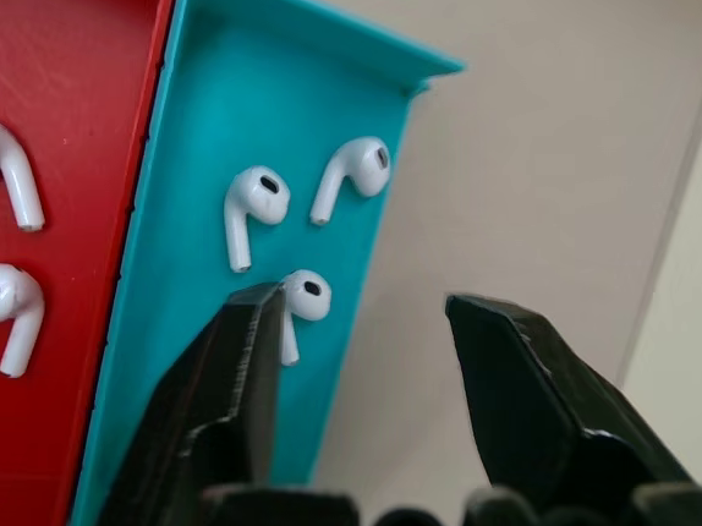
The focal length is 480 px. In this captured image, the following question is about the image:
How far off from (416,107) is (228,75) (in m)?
0.059

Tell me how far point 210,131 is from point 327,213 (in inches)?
1.57

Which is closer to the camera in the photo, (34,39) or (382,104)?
(34,39)

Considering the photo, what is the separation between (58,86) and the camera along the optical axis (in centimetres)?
11.9

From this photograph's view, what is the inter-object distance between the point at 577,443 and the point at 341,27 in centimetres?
10.4

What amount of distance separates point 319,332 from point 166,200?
60mm

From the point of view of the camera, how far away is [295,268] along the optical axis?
148mm

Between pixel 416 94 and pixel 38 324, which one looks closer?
pixel 38 324

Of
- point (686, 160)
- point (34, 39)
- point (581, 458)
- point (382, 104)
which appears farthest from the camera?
point (686, 160)

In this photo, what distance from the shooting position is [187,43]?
12.5 cm

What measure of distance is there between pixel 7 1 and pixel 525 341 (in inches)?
5.39

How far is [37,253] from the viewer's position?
123mm

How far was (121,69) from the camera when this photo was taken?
123mm

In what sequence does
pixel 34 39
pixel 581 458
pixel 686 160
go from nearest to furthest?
1. pixel 581 458
2. pixel 34 39
3. pixel 686 160

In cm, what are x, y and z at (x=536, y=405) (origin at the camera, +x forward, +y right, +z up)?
(7.0, 2.7, -2.1)

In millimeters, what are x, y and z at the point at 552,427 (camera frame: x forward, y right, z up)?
(67, 28, -23)

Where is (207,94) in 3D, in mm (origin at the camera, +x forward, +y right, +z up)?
(130, -39, 46)

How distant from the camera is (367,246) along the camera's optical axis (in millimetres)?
154

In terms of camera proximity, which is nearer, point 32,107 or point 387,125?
point 32,107

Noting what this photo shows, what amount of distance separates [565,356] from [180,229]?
103 mm

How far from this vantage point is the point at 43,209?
0.400ft

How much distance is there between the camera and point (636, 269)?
0.204 metres

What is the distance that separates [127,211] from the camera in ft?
0.387
